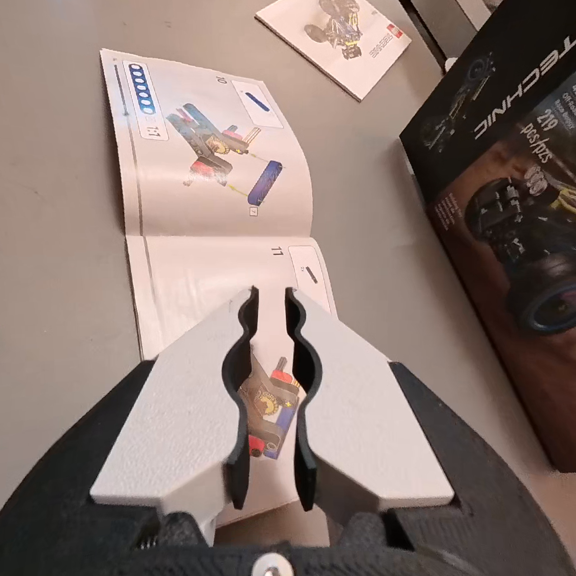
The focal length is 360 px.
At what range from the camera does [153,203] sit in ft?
0.582

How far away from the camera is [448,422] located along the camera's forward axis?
7.6cm

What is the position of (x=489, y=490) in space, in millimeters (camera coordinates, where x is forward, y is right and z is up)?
(63, 36, -36)

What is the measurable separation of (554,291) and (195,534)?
0.226 m

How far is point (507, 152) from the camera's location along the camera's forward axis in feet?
0.744

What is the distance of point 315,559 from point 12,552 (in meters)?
0.046

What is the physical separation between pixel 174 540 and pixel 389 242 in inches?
8.92

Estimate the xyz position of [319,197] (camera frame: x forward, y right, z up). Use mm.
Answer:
(244, 20, 56)

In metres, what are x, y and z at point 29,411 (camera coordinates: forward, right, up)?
(0.129, -0.098, -0.047)

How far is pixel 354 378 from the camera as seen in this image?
0.088m

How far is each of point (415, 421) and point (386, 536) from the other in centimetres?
2.5

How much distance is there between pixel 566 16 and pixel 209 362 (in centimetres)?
24.4

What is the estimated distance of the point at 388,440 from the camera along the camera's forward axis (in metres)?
0.071

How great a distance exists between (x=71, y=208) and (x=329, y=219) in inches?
5.69

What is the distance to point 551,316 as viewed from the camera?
210mm

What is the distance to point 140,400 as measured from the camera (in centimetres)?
7.9

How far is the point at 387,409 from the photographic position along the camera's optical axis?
0.079 m

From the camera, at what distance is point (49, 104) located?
195 mm
